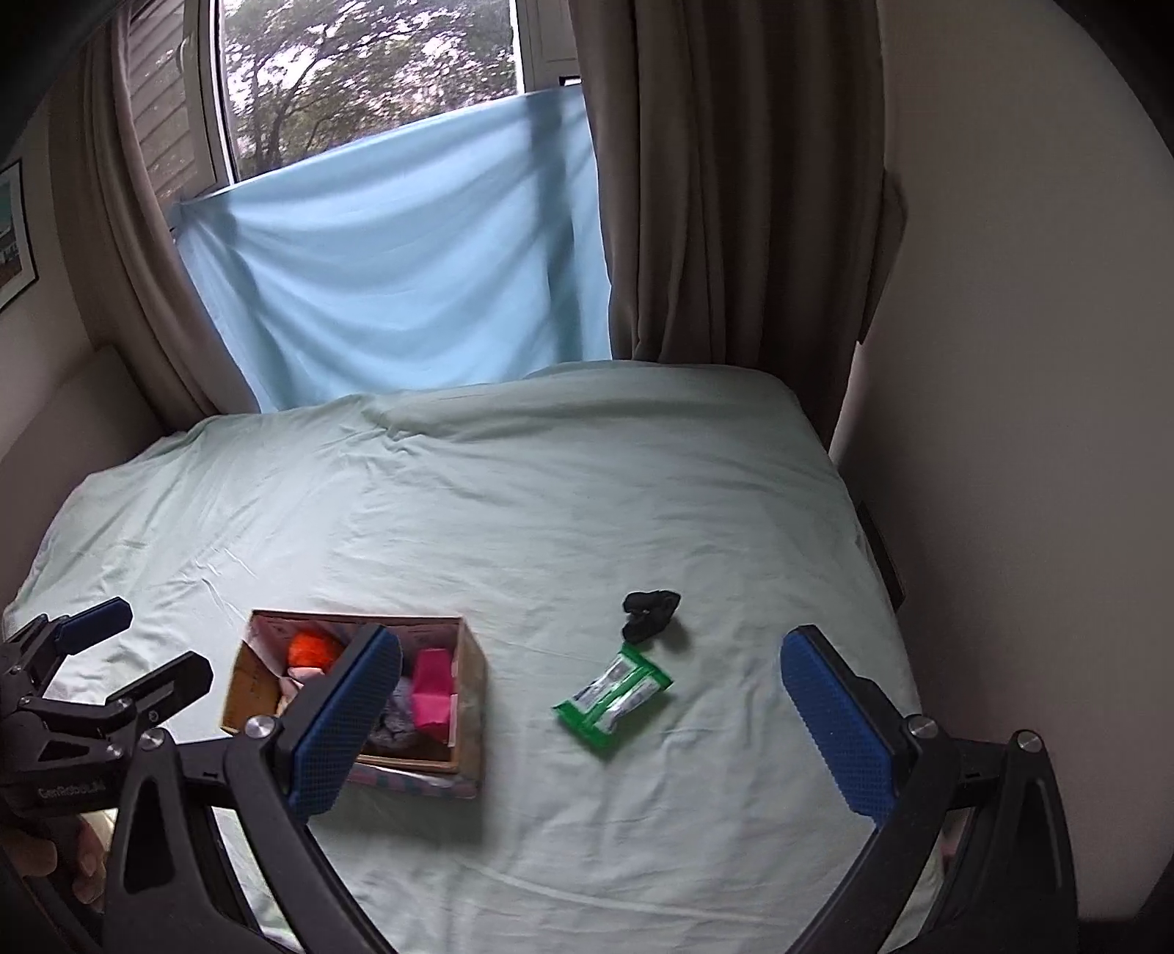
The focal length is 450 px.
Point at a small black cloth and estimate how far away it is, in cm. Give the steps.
Pixel: (650, 611)
Edge pixels: (651, 591), (651, 638)
Span in the image = 638 - 591 = 47 px
Actual span: about 5.6 cm
Distance = focal length * actual span / span in the image = 450 * 5.6 / 47 = 53.6 cm
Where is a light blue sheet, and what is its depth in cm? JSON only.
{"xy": [412, 265], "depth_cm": 92.5}
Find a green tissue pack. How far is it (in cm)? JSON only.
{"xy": [613, 698], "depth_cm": 44.3}
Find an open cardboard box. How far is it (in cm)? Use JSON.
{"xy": [474, 683], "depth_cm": 44.9}
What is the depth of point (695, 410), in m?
0.763
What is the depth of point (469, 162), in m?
0.753
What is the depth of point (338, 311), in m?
0.999
